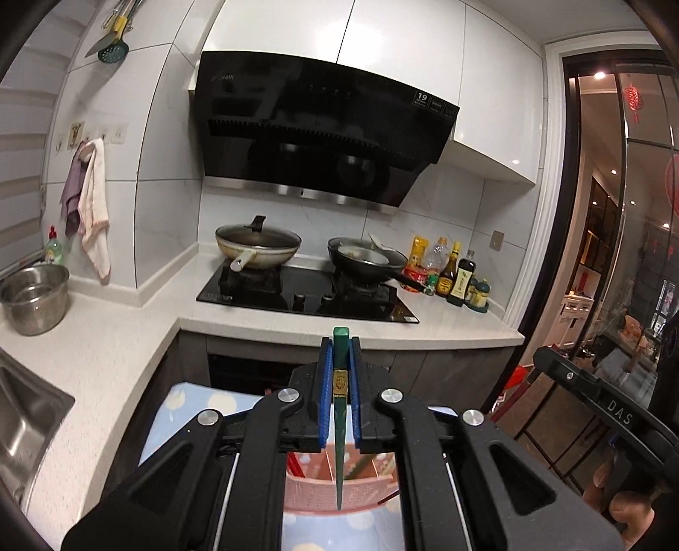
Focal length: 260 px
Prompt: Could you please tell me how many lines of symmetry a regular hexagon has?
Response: A regular hexagon has six lines of symmetry.

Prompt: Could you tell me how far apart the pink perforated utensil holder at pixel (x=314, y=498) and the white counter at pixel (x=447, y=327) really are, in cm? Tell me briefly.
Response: Straight line: 79.1 cm.

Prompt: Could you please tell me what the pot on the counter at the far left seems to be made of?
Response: Shiny metal, likely stainless steel

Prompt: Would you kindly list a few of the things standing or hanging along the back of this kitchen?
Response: Range hood, two pans, bottles, towels, cabinets

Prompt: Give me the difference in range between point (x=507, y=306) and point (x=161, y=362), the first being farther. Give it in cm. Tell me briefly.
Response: Just about 54.7 cm.

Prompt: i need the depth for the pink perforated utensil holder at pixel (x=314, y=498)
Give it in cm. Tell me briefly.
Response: 26.3 cm.

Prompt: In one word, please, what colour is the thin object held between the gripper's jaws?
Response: Green

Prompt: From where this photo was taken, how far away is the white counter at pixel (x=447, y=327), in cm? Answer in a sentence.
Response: It's about 91.3 cm away.

